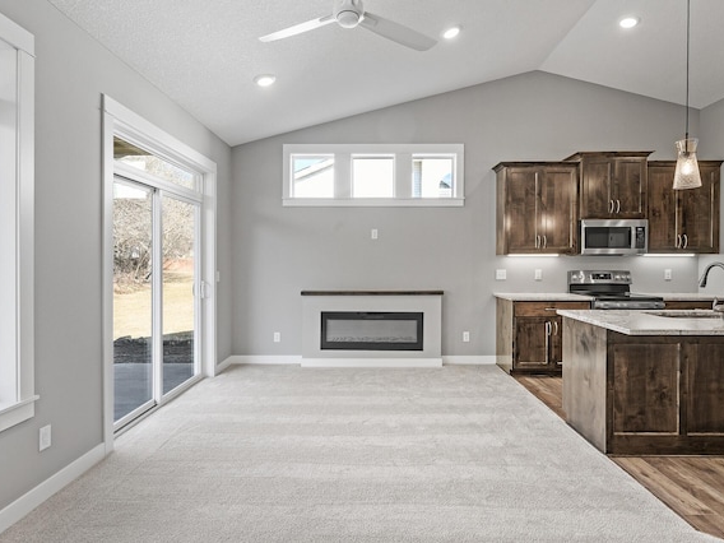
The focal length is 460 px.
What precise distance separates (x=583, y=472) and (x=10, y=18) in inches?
152

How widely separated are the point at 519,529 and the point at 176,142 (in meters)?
3.84

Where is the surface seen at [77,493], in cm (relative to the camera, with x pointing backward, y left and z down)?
(-254, 154, 120)

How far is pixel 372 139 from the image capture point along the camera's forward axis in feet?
18.9

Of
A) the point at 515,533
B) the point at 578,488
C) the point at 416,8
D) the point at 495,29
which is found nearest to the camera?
the point at 515,533

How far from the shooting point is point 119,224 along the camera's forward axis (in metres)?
3.51

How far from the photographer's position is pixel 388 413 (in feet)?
12.7

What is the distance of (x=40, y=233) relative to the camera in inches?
96.9

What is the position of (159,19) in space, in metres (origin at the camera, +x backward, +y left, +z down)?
(-2.92, 1.26, -1.58)

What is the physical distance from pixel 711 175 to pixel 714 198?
267 mm

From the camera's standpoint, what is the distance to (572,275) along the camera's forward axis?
5620 millimetres

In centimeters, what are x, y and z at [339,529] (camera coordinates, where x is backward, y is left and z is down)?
(-216, 10, 121)

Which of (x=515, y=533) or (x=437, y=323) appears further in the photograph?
(x=437, y=323)

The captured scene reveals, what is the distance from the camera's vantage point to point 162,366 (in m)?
4.16

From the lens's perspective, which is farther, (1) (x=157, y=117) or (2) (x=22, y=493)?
(1) (x=157, y=117)

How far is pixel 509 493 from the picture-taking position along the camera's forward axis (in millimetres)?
2485

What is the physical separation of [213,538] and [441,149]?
483 cm

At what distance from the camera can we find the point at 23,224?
232 cm

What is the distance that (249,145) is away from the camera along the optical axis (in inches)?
230

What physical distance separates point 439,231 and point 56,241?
413 cm

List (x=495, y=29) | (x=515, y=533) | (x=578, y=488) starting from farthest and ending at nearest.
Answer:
1. (x=495, y=29)
2. (x=578, y=488)
3. (x=515, y=533)

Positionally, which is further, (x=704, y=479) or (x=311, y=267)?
(x=311, y=267)

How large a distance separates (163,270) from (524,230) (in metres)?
3.86
